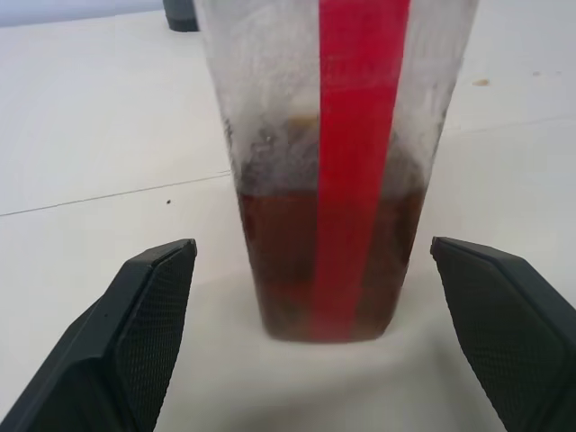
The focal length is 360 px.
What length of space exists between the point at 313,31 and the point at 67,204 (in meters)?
0.176

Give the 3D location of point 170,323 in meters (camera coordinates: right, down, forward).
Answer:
(-0.027, 0.024, 0.080)

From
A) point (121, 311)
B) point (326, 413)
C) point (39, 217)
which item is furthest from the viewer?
point (39, 217)

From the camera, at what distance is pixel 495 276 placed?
0.073 m

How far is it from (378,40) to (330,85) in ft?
0.036

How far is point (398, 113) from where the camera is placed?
0.229 ft

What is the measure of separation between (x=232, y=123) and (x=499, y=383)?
0.076 metres

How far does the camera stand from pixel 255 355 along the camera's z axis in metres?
0.113

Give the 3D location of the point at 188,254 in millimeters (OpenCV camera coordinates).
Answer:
(-27, 10, 97)

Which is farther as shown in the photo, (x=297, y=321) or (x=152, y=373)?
(x=297, y=321)

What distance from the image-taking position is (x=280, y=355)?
0.114 metres

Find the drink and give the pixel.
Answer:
(289, 260)

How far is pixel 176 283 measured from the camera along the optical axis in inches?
3.37

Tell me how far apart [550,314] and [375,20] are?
0.193 ft

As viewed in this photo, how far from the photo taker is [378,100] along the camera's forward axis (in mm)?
68

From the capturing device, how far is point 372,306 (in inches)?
4.05

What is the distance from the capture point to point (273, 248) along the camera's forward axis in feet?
0.293

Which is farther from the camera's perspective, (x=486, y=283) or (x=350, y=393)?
(x=350, y=393)
